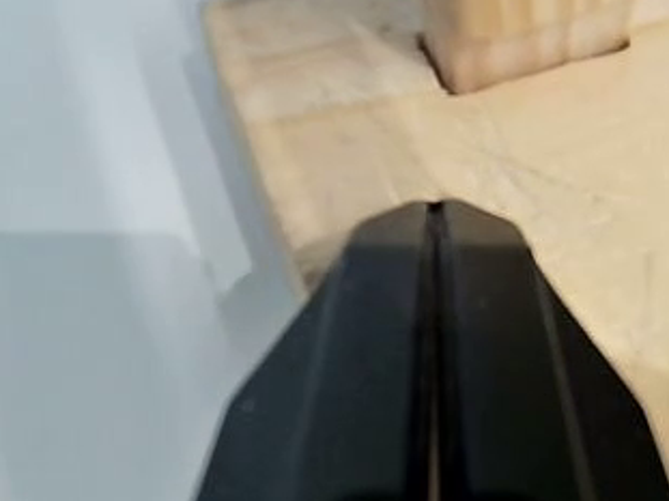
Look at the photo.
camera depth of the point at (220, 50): 4.8 in
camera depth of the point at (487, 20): 4.0 in
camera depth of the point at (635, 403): 2.5 in
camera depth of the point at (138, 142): 5.2 in
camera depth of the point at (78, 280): 4.8 in
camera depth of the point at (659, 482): 2.2 in
